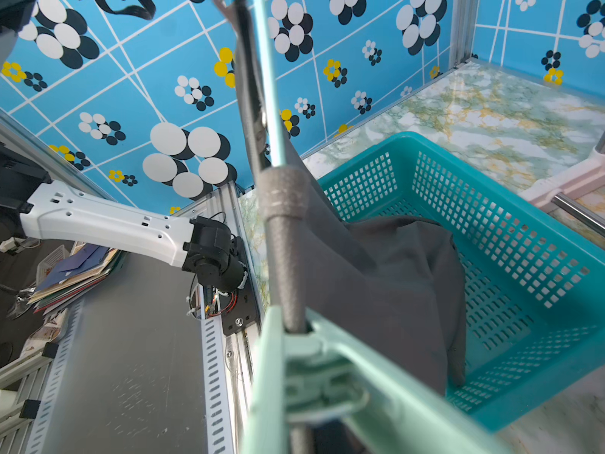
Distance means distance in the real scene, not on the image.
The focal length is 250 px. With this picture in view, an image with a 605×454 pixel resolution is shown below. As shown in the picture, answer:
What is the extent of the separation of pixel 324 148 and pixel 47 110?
0.608 m

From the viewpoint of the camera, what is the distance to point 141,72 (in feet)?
1.679

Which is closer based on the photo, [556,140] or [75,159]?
[556,140]

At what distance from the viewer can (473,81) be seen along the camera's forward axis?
619 millimetres

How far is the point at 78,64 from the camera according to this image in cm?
47.2

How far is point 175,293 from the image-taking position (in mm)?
540

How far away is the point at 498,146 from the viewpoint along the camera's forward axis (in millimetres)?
492

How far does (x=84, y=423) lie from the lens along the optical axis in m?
0.439

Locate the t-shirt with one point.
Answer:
[388, 275]

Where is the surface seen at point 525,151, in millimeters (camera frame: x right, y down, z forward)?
(405, -129, 470)

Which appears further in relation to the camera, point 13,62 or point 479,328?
point 13,62

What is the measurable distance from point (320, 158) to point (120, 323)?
1.898 feet

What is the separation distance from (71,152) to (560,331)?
0.905m

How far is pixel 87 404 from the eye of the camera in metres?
0.457

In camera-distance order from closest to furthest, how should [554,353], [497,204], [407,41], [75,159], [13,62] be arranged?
[554,353]
[497,204]
[13,62]
[75,159]
[407,41]

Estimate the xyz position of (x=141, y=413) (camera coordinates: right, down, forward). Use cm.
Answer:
(-27.0, 29.0, 41.9)

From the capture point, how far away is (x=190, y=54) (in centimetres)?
51.9

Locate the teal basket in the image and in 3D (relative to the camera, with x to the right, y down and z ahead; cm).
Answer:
(545,235), at (26.7, 0.9, 28.7)

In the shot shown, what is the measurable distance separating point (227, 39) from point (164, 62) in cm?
13.8

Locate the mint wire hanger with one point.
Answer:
(267,78)
